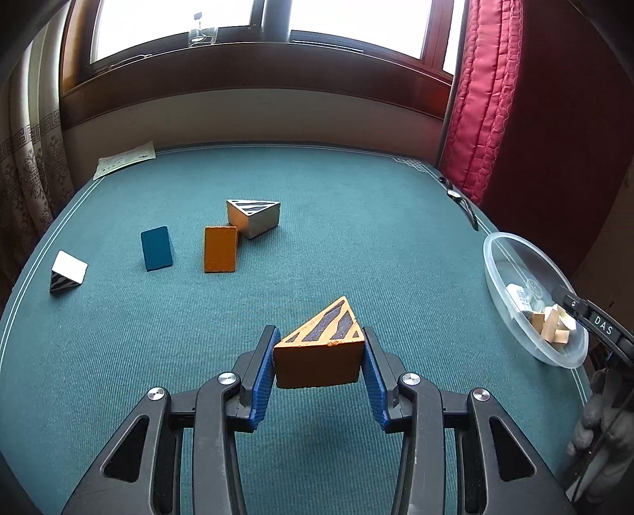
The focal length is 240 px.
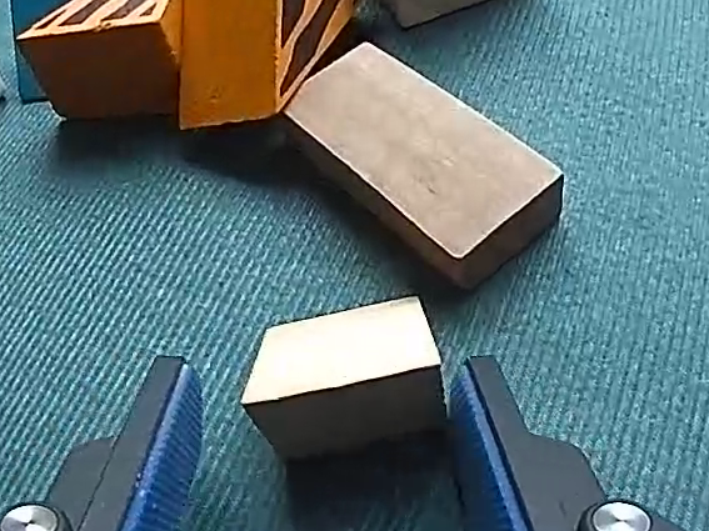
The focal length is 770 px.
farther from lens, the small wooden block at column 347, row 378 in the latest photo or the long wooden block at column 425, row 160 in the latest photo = long wooden block
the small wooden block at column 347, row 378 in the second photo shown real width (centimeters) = 3
